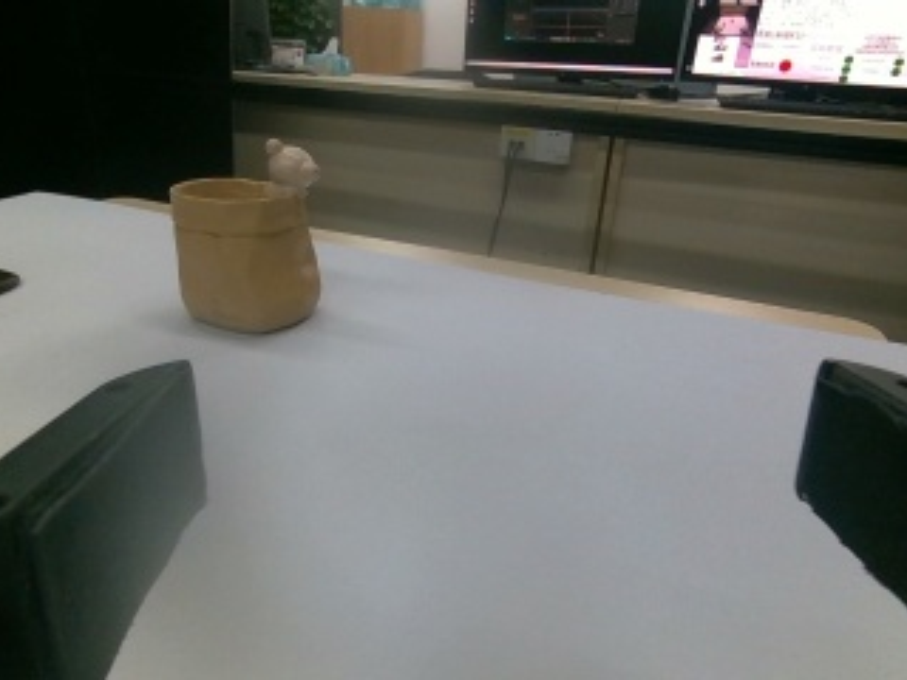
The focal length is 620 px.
the tan bag-shaped cup_width: 2.9 in.
range to the tan bag-shaped cup: 13.3 in.
